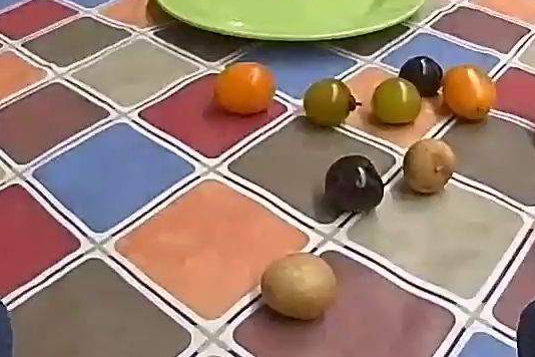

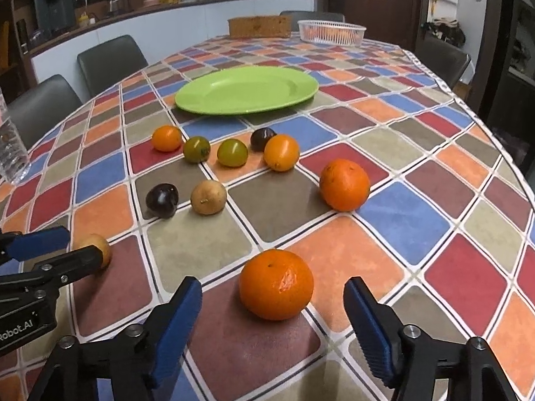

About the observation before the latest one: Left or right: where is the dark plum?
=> right
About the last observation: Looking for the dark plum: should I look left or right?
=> left
